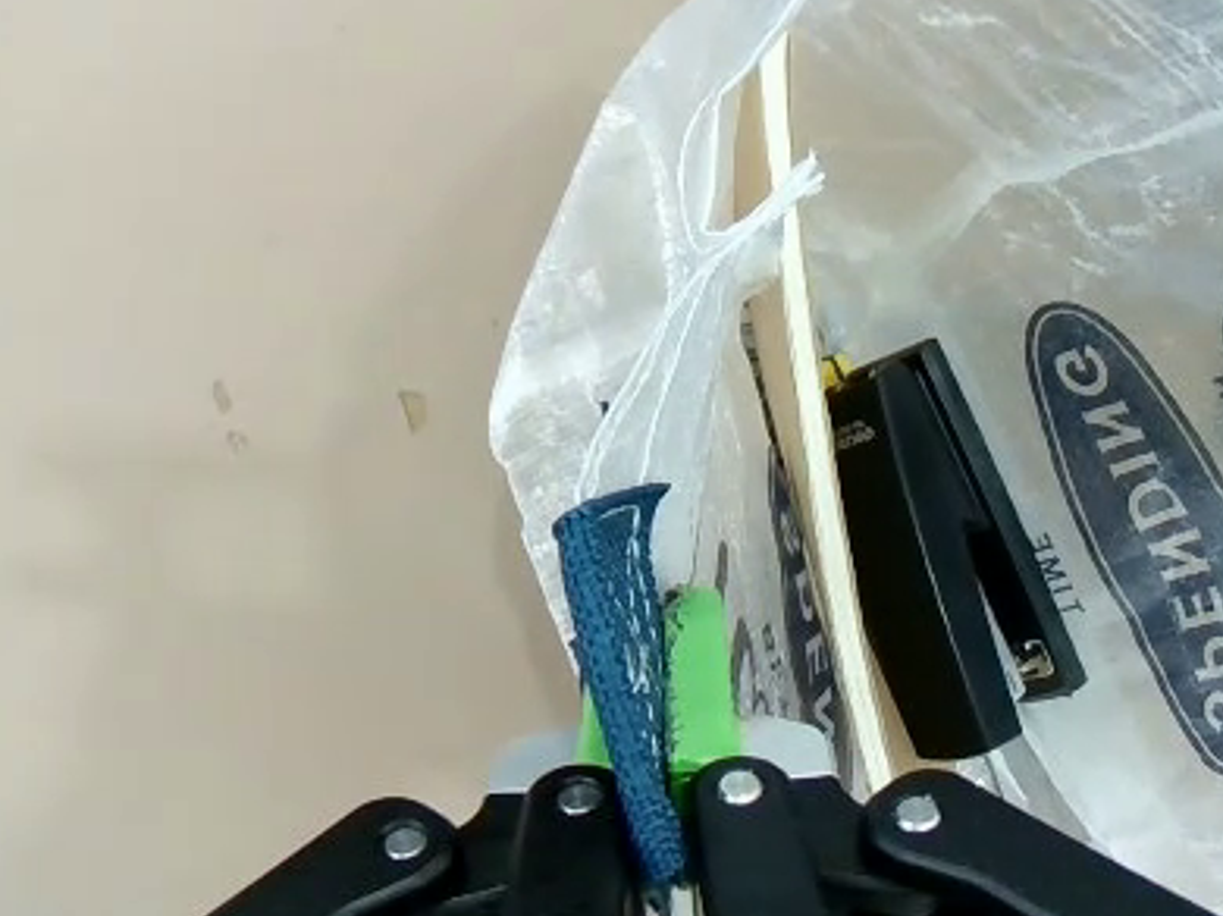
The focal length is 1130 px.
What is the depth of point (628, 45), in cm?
36.5
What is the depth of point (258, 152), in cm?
33.2
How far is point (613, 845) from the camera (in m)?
0.10
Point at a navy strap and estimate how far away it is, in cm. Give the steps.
Pixel: (606, 534)
Edge pixels: (609, 498), (625, 815)
Apparent size = sqrt((625 - 609)^2 + (815 - 498)^2) = 317 px
Real size ≈ 3.5 cm
Depth = focal length * real size / apparent size = 1130 * 3.5 / 317 = 12.5 cm
